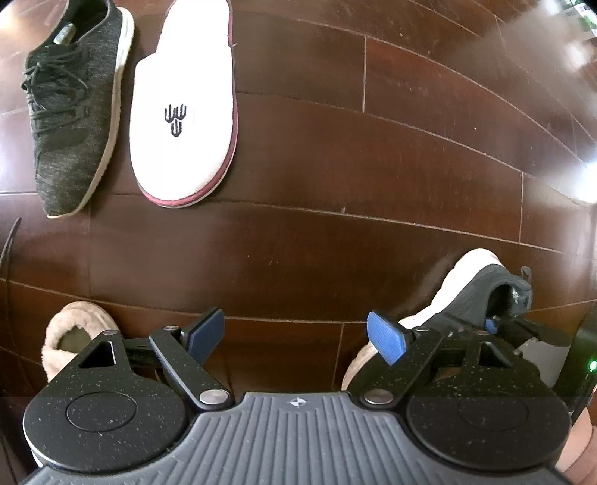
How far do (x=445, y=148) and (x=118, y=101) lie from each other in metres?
0.39

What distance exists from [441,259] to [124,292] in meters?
0.38

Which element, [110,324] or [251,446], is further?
[110,324]

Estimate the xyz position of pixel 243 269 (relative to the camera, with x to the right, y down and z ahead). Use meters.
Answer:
(-0.055, 0.016, 0.279)

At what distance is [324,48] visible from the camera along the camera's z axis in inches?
10.18

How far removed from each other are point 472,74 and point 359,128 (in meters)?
0.24

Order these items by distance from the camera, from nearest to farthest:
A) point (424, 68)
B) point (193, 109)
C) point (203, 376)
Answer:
point (203, 376) < point (193, 109) < point (424, 68)

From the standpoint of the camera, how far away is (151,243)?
0.850 ft

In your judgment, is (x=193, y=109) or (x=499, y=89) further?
(x=499, y=89)

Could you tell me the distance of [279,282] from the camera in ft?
0.94

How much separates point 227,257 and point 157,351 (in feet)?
0.65

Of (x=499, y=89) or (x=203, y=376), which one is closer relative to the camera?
(x=203, y=376)

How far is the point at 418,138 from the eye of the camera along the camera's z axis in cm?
29.2

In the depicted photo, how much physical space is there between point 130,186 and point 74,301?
154 millimetres

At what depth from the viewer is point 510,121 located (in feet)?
1.03

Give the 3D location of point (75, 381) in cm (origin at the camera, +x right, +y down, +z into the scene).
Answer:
(-6.1, 3.5, 5.2)

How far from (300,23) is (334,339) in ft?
1.25

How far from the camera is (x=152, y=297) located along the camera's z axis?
0.874 ft

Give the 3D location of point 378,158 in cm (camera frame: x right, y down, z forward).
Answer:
(8.9, -10.5, 28.7)

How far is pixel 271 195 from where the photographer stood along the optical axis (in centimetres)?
27.4

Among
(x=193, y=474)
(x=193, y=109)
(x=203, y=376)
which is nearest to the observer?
(x=193, y=474)

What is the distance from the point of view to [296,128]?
0.27m

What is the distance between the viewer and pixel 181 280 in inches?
10.63
